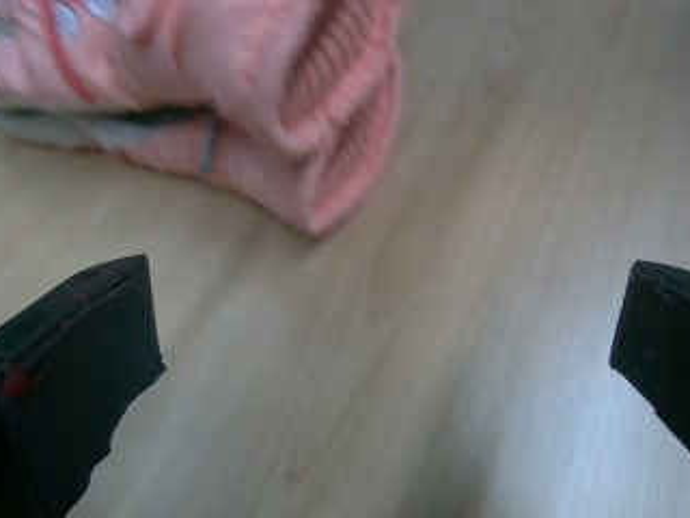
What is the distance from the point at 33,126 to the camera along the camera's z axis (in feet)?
0.706

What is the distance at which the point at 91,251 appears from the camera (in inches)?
7.50

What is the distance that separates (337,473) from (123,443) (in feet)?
0.231

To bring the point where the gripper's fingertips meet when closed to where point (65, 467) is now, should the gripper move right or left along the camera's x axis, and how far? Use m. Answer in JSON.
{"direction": "left", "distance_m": 0.047}

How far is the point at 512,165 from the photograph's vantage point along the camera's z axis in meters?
0.200

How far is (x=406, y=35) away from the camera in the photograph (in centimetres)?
24.9

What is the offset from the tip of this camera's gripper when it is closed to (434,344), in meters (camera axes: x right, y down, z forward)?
(0.022, 0.022, 0.048)

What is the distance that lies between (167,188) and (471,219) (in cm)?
13.1

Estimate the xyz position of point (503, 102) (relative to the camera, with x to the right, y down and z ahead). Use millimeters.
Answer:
(74, -73, 219)

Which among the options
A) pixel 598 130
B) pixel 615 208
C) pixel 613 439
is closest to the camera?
pixel 613 439

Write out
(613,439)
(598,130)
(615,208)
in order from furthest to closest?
1. (598,130)
2. (615,208)
3. (613,439)

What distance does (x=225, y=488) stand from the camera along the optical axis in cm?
14.2

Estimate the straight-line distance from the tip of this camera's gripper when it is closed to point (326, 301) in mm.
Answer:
61

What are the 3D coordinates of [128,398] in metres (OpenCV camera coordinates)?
(-0.037, 0.024, 0.079)

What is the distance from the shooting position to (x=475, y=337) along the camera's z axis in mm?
162

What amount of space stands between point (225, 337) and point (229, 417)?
28 millimetres

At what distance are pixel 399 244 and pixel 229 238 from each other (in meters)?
0.068

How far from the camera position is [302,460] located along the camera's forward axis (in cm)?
14.5

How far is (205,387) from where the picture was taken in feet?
0.520

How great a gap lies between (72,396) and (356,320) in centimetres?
11.1

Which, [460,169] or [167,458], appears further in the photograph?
[460,169]

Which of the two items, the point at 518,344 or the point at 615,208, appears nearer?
the point at 518,344

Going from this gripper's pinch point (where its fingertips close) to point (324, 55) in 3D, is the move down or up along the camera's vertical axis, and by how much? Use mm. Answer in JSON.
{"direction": "up", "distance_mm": 76}

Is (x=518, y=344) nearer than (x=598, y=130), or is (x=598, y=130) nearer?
(x=518, y=344)

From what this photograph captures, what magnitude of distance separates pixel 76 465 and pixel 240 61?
0.119 m

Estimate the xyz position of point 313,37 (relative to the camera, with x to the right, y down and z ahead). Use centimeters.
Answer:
(-1.0, -7.3, 15.3)

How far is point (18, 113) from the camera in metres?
0.214
